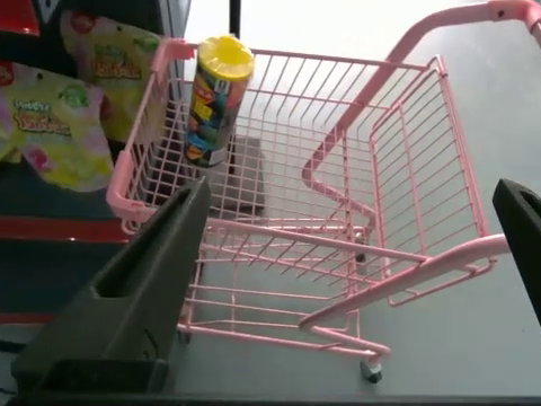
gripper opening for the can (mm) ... 62
